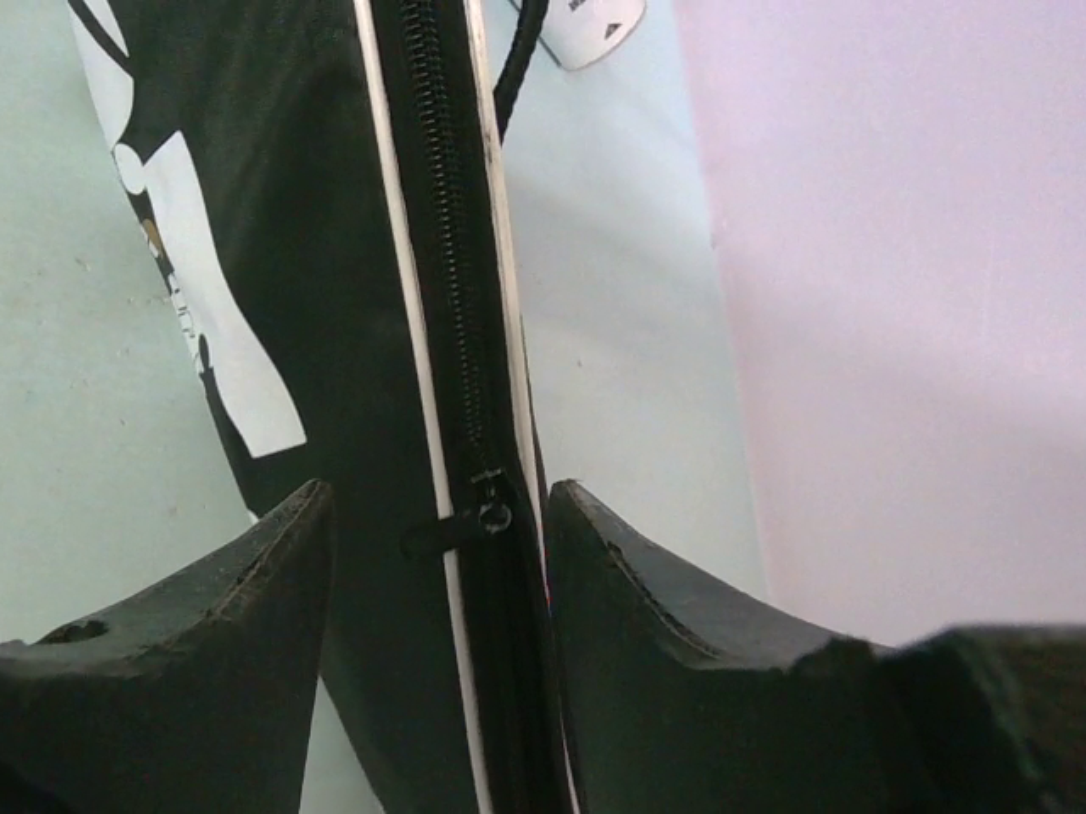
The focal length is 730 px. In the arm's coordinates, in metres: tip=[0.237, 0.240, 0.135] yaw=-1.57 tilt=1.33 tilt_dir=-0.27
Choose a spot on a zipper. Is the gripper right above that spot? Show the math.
Zipper: at (491, 533)
Going straight down, the gripper lands at: (437, 495)
Offset right in the picture ≈ 0.008 m
Offset up in the picture ≈ -0.007 m
Picture right, in the arm's axes = (cos(yaw), sin(yaw)) = (cos(-1.57), sin(-1.57)) = (0.001, -1.000)
Picture up, in the arm's axes = (-sin(yaw), cos(yaw)) = (1.000, 0.001)
Move = offset right × picture right + offset up × picture up = 0.008 × (0.001, -1.000) + (-0.007) × (1.000, 0.001) = (-0.007, -0.008) m
New position = tip + move = (0.237, 0.240) + (-0.007, -0.008) = (0.230, 0.232) m
Length of the move = √((-0.007)² + (-0.008)²) = 0.011 m
Lined up (within 0.02 m)? 0.011 < 0.02, so yes
